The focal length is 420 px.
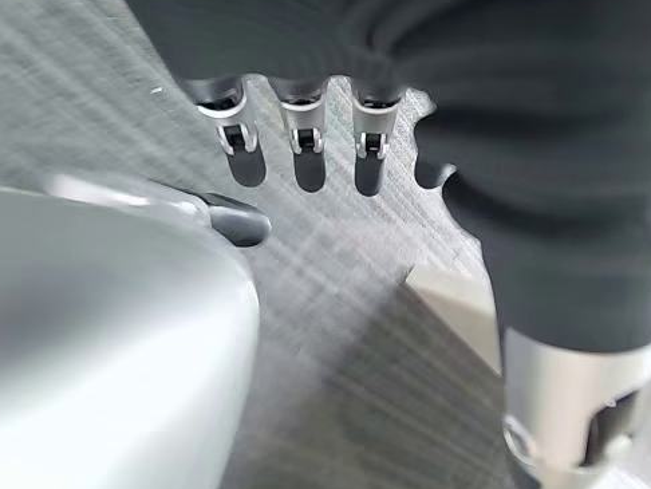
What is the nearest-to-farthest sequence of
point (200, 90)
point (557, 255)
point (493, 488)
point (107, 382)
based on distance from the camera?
point (557, 255), point (200, 90), point (107, 382), point (493, 488)

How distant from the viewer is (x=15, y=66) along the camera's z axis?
0.497m

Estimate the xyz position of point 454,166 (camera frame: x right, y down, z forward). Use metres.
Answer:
(0.021, -0.012, 0.065)

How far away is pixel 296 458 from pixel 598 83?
33.05 inches

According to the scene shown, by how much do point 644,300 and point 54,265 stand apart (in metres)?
0.211

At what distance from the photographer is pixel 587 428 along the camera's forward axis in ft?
0.236

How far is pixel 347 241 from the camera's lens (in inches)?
28.49

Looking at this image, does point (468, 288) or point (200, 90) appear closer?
point (200, 90)

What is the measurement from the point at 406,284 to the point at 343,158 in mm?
278

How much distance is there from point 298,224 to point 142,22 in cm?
58.5

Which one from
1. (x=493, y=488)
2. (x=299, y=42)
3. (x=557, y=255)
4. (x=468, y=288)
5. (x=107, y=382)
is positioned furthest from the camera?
(x=493, y=488)

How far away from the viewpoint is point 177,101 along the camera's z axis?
56.7 cm

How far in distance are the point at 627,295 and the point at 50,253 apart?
215mm

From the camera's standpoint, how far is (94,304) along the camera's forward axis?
0.633ft

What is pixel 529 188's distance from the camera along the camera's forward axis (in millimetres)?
54

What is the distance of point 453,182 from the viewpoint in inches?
2.77

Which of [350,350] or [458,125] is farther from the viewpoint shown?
[350,350]

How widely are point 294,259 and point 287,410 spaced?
0.274 m

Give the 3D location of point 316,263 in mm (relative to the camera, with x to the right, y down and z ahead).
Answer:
(-13, 32, 704)

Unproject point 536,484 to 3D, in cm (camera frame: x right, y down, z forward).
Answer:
(4.5, 5.1, 8.4)

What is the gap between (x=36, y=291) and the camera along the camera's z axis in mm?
180

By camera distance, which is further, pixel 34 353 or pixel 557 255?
pixel 34 353

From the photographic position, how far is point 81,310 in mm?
187
